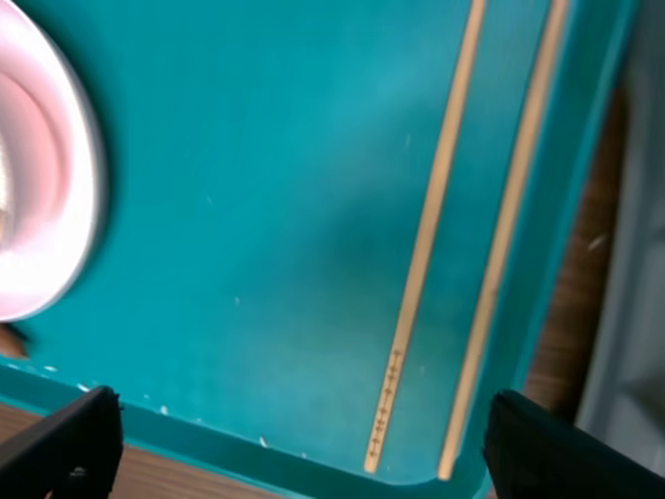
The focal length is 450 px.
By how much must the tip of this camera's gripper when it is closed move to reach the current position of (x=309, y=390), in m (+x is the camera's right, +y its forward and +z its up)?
(-0.006, 0.144, -0.040)

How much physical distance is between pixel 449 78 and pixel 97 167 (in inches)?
6.76

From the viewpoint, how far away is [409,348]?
0.222m

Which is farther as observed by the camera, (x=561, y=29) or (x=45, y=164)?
(x=45, y=164)

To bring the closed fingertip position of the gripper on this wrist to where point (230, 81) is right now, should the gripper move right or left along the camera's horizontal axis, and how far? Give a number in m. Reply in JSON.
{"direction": "left", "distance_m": 0.041}

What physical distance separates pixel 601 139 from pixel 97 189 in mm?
228

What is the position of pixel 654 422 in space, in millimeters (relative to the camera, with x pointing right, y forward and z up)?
(115, 169, -62)

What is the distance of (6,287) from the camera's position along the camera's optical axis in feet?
0.817

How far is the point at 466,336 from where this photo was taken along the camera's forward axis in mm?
215

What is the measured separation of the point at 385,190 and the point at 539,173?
63 millimetres

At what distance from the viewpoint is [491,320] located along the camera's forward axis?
0.209 meters

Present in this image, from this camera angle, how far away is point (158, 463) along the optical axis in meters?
0.279

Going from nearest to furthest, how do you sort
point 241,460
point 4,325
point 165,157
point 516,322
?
1. point 516,322
2. point 165,157
3. point 241,460
4. point 4,325

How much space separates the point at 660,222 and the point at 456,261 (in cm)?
7.5

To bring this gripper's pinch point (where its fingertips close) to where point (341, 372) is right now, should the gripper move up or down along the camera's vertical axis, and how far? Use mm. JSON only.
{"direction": "down", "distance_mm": 29}

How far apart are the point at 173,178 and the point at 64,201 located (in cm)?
6.2

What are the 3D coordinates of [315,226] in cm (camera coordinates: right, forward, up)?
(-0.9, 21.8, 1.1)

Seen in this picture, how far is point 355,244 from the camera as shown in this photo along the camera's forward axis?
0.707 feet

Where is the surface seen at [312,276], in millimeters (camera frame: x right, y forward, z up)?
(-10, 224, -13)

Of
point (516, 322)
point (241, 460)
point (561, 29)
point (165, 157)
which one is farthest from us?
point (241, 460)

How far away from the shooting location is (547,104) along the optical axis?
0.605 ft

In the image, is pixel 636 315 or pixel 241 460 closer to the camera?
pixel 636 315

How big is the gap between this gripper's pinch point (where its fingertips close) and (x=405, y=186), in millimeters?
132

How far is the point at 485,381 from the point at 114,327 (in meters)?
0.205

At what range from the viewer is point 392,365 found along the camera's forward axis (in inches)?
8.88

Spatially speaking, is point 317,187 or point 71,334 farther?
point 71,334

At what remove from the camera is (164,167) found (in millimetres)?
226
